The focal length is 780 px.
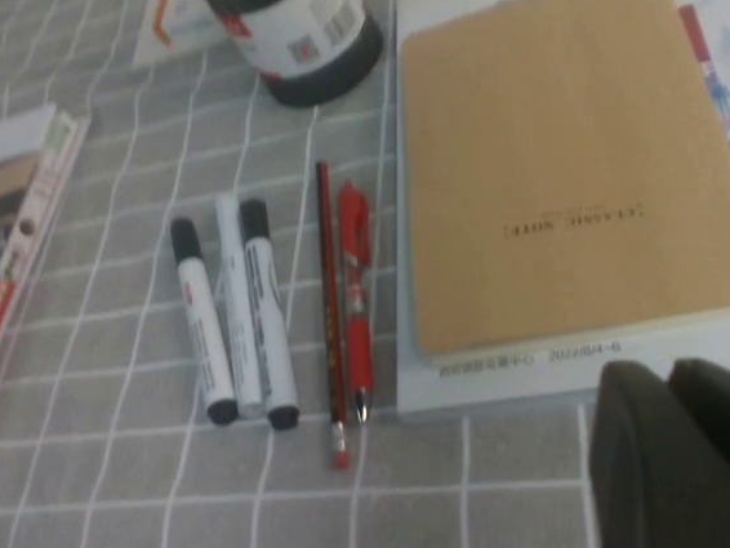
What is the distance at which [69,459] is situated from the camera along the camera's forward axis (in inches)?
16.18

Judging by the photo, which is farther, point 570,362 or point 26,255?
point 26,255

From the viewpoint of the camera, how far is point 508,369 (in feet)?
1.07

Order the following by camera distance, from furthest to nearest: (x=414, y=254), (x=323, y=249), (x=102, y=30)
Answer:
(x=102, y=30)
(x=323, y=249)
(x=414, y=254)

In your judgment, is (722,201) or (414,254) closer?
(722,201)

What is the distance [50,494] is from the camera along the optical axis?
404mm

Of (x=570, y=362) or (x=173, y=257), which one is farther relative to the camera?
(x=173, y=257)

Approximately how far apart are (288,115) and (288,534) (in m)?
0.26

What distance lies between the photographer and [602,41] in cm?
38.7

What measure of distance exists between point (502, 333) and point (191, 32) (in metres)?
0.37

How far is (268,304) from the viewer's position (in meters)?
0.40

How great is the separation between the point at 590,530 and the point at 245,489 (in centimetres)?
15.4

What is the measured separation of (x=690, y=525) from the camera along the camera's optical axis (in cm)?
7.7

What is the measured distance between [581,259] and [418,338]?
75mm

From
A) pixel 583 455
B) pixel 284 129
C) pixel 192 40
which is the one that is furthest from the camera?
pixel 192 40

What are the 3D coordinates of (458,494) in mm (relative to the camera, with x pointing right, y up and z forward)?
(38, -90, 320)

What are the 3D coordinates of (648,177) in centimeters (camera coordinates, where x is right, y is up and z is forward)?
(12.1, 4.1, 33.7)

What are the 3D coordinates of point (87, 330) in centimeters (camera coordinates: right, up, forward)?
(-16.3, -3.3, 45.8)

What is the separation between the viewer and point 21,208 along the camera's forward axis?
52.0 cm

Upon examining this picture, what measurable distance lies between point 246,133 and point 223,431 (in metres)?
0.20

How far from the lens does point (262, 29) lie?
43.9 centimetres

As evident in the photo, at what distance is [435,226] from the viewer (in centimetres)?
35.9

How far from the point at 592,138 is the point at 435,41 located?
0.12m
